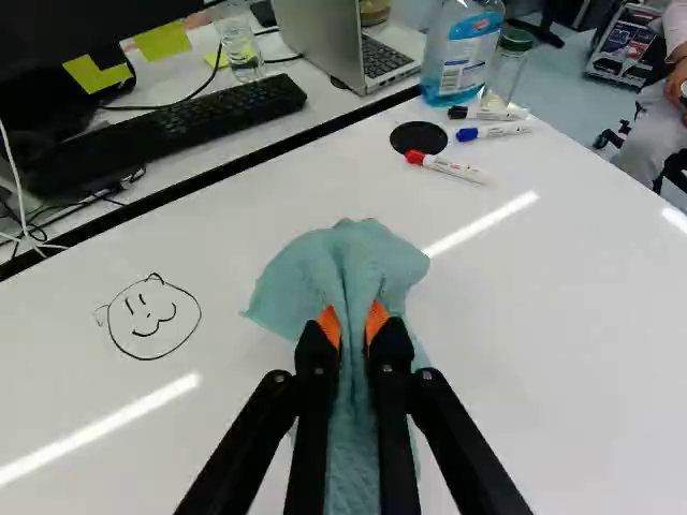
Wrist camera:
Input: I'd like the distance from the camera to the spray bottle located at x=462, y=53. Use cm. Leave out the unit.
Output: 37.5
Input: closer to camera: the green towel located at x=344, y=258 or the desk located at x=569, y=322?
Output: green towel
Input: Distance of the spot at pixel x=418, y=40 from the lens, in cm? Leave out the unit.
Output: 53.0
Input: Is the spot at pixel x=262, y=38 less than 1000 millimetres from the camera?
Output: yes
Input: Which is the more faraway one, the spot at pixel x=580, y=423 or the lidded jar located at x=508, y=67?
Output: lidded jar located at x=508, y=67
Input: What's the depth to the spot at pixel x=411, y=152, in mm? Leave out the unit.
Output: 372
